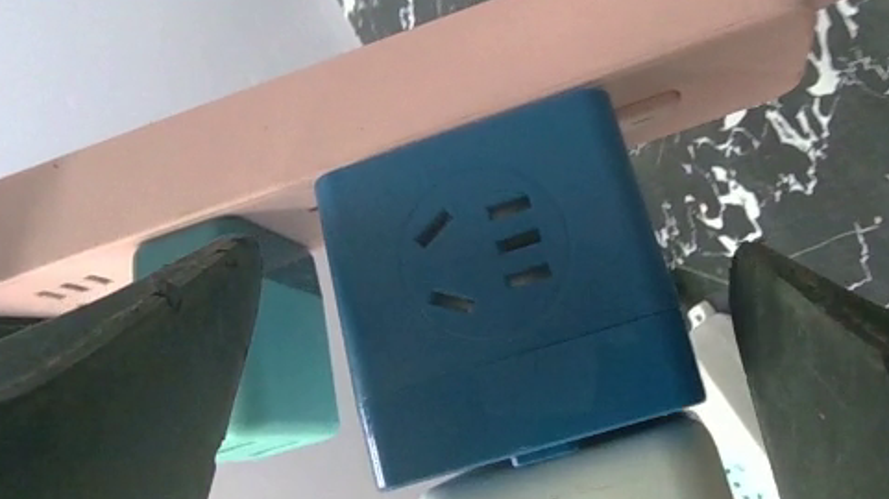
Query: If a robot asked for the rightmost of the blue cube plug at 511,316 and the slim pink bar at 673,24 picked the blue cube plug at 511,316, did it make a mistake? Return JSON.
Result: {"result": "yes"}
Query: Camera's view: is rightward or leftward the way to push the slim pink bar at 673,24 so it ends up touching the blue cube plug at 511,316? Return JSON.
Result: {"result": "leftward"}
Query: Rejecting the object shown lower in the frame, which of the slim pink bar at 673,24 or the blue cube plug at 511,316 would be chosen? Return JSON.
Result: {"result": "the slim pink bar"}
